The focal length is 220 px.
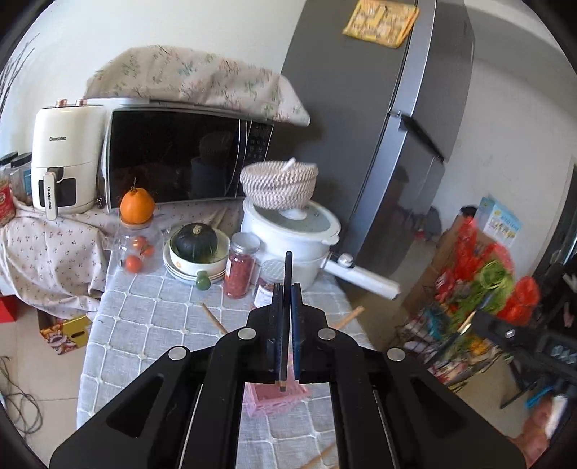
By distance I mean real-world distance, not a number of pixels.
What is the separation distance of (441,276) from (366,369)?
636 millimetres

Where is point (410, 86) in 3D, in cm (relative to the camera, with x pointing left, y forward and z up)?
(-33.5, 43.7, 40.8)

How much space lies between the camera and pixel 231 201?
68.9cm

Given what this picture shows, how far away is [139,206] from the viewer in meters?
0.381

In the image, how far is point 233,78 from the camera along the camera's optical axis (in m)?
0.429

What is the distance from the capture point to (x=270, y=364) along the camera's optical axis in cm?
6.7

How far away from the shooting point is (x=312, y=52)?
0.643m

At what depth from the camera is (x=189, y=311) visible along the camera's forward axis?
0.413 m

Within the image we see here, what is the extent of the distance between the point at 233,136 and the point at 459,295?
73.1cm

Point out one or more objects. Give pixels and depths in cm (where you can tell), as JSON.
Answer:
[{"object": "grey checked tablecloth", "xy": [144, 325], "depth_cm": 34.1}, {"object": "grey fridge", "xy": [361, 126], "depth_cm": 58.3}, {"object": "microwave", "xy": [173, 162], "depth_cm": 47.9}, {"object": "dark squash", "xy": [194, 249], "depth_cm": 45.9}, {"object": "dark chopstick", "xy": [289, 266]}, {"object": "pink slotted basket", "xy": [266, 400], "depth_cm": 21.9}]

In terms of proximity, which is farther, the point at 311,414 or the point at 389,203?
the point at 389,203

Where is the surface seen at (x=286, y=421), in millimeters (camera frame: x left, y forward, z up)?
(2, 268, -304)

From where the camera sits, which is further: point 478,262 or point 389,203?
point 389,203

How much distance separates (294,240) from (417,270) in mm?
1604

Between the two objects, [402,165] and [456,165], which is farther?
[456,165]

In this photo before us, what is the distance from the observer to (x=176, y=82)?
1.151ft

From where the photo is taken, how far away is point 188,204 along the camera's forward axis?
59.3 cm

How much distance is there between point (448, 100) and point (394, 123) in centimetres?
43.2
